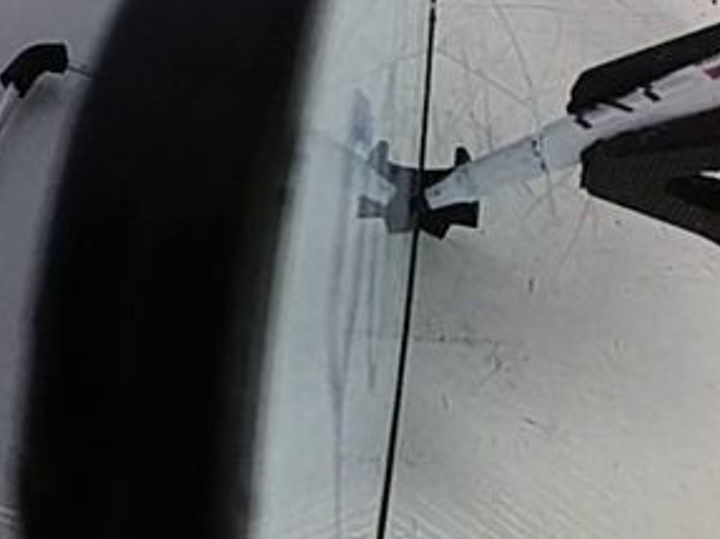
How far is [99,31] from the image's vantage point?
305 millimetres

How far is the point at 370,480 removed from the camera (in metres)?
0.258

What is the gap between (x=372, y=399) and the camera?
10.78 inches

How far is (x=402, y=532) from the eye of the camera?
25.3cm

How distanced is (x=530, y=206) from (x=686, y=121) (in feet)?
0.645

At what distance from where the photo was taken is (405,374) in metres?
0.284

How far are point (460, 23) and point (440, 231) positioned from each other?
0.136 m

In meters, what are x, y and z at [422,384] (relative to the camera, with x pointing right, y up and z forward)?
(0.021, -0.039, 0.286)

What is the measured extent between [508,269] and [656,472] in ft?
0.325

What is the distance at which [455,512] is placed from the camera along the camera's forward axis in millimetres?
266

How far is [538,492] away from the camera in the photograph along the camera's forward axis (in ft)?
0.929

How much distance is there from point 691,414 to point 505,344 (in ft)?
0.307

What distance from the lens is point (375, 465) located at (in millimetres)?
262

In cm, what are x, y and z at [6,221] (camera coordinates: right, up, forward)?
(-11.0, 1.4, 24.9)

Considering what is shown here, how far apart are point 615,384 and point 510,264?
0.209 ft

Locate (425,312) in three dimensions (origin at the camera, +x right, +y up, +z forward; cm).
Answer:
(2.3, -1.5, 30.3)

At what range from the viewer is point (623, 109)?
0.163 metres
